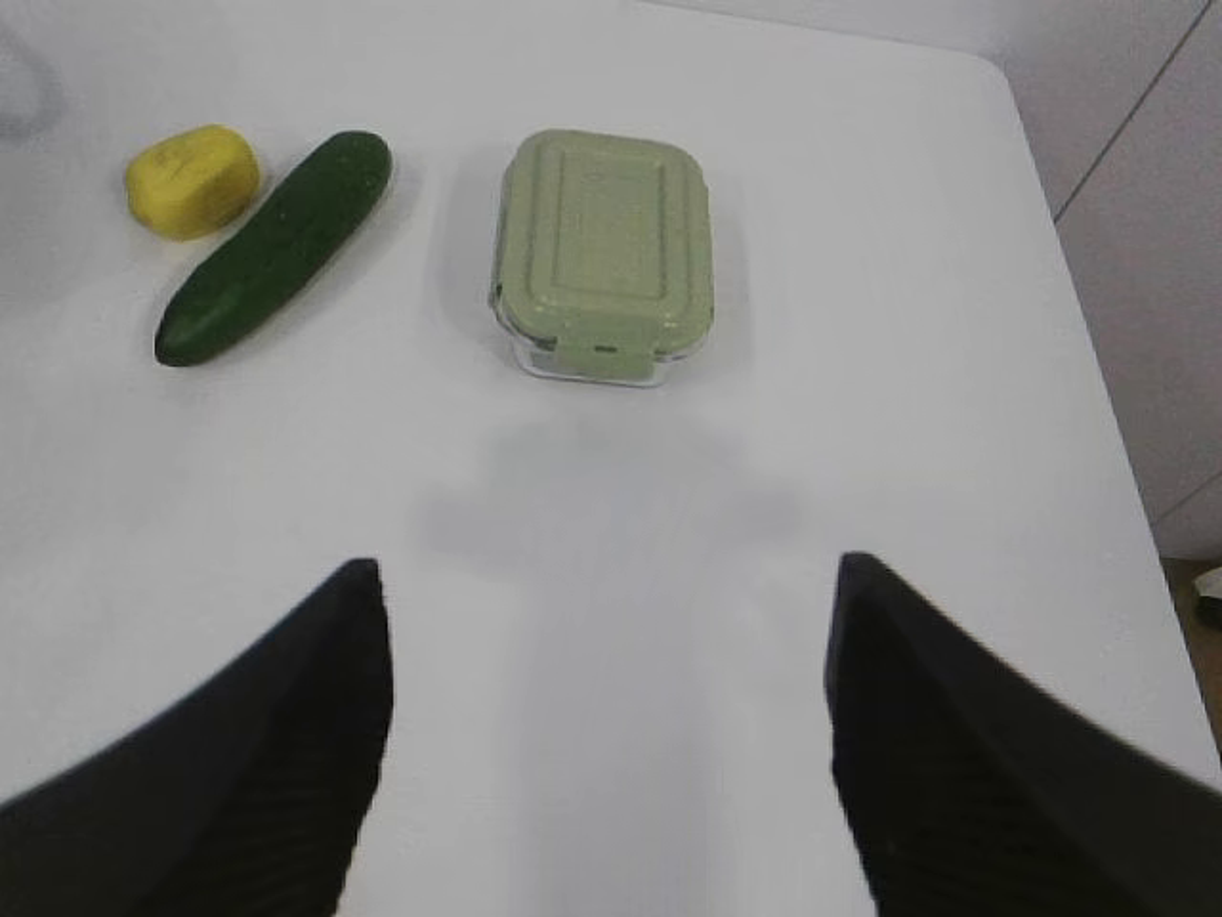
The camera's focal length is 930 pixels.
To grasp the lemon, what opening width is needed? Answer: 6.7 centimetres
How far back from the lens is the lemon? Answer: 47.2 centimetres
